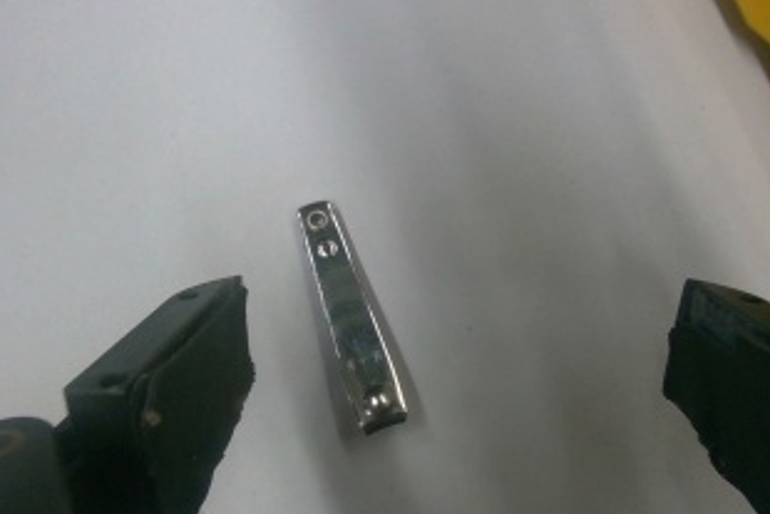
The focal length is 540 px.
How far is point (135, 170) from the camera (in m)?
0.136
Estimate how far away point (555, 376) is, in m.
0.141
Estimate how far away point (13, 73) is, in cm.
13.6
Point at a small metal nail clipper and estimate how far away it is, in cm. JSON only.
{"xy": [351, 316], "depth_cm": 12.8}
